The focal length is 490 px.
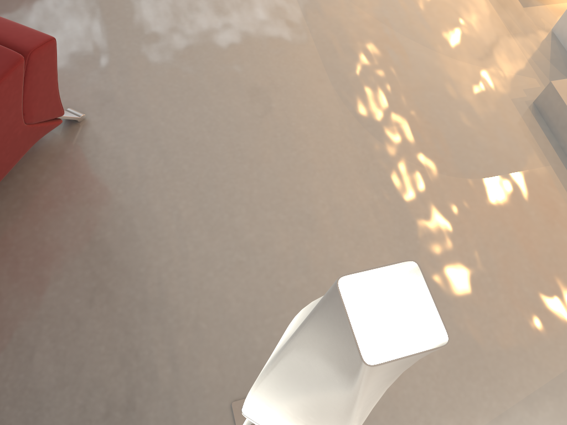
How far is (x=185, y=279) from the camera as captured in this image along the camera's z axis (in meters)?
2.41

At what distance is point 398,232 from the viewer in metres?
2.66

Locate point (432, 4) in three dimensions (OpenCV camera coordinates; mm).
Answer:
(1086, -1517, 3573)

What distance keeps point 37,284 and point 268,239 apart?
113 cm

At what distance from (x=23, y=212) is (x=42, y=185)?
0.18 m

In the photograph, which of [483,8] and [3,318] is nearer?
[3,318]

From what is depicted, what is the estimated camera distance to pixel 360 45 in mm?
3295

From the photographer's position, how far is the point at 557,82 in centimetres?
305

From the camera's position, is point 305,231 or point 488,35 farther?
point 488,35

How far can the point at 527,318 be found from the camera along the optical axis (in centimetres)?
251

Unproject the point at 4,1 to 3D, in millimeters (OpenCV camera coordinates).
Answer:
(-1781, -1350, 3137)

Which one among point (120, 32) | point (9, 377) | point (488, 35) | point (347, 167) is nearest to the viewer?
point (9, 377)

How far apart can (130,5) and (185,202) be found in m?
1.54

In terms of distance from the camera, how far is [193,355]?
7.38ft

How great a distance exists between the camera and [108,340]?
2.24 m

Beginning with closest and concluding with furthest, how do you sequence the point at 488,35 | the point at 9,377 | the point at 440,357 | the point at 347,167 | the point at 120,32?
1. the point at 9,377
2. the point at 440,357
3. the point at 347,167
4. the point at 120,32
5. the point at 488,35

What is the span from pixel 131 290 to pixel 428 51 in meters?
2.47

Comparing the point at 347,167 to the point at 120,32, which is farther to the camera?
the point at 120,32

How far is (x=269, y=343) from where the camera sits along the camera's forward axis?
231 cm

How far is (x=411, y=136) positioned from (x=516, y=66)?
1052 mm

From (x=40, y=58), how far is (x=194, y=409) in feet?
5.43

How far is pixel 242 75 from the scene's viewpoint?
3.06m

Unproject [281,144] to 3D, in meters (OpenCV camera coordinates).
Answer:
(-0.01, -0.40, 2.85)
